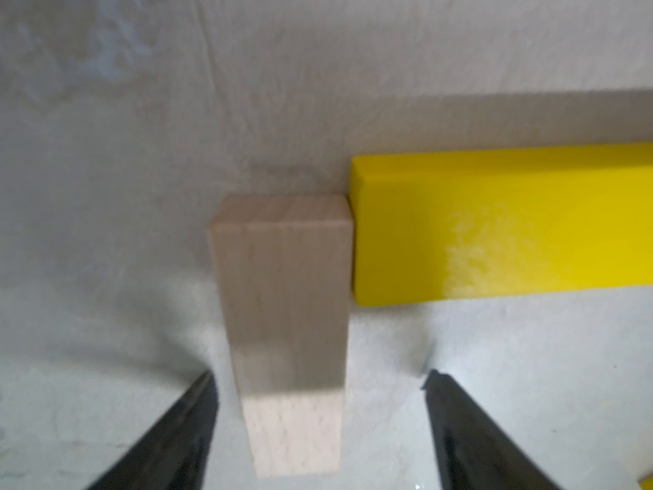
Q1. What left/right and up/down correction puts the yellow bar at (536,219) dead ahead of the jaws? Tell me briefly.
A1. That's 4.2 cm to the right and 6.3 cm up.

Q2. The yellow bar at (536,219) is how far from the camera? Tell me briefly.
A2. It's about 5.9 cm away.

